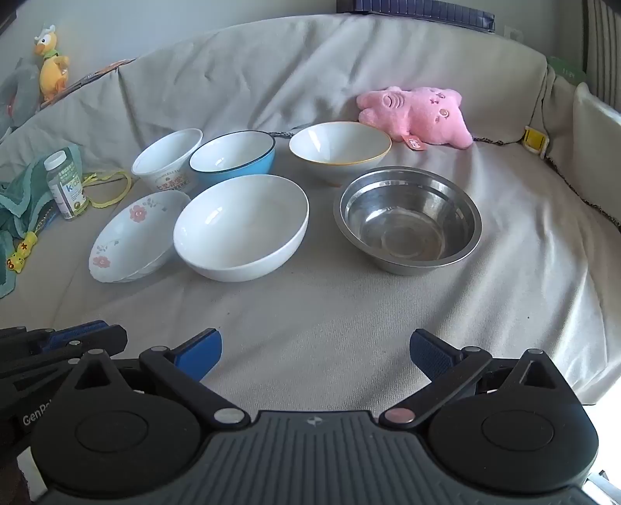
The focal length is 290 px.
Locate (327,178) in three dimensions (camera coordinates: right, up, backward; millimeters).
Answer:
(17, 122, -408)

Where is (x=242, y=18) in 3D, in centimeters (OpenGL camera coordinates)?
(-20.8, 69.2, -58.5)

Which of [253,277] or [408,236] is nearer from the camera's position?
[253,277]

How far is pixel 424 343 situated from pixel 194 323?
0.873 ft

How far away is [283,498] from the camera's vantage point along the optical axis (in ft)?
0.113

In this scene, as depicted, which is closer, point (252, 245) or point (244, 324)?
point (244, 324)

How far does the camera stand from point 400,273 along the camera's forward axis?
31.2 cm

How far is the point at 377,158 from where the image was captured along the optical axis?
0.370m

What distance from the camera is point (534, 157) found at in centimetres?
51.8

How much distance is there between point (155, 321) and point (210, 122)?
1.610ft

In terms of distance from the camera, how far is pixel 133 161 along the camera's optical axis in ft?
2.147

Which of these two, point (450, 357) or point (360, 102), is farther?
point (360, 102)

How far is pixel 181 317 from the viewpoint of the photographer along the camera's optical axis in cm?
30.7

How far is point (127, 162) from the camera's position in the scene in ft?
2.128

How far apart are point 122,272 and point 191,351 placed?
0.353m

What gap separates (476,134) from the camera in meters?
0.558

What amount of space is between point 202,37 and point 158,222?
428 millimetres
